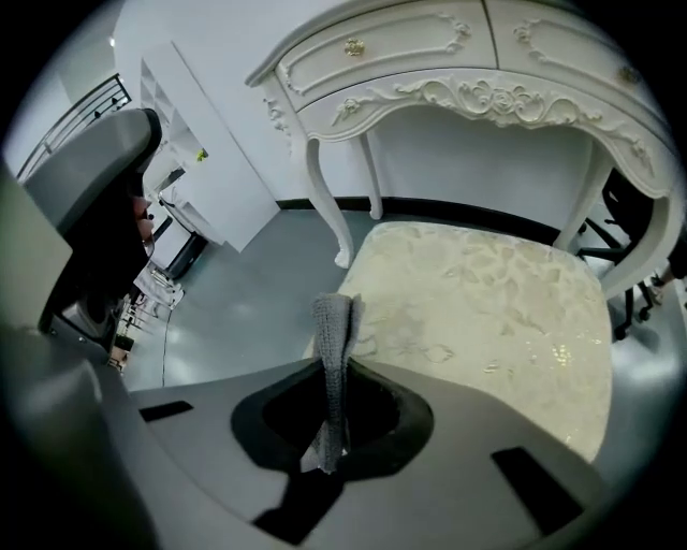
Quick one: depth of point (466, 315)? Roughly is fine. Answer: 12 cm
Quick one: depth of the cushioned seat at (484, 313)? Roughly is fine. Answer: 11 cm
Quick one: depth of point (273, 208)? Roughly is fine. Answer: 137 cm
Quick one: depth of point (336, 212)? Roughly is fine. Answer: 54 cm
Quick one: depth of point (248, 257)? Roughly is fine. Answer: 120 cm
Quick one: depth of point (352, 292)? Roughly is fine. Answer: 17 cm
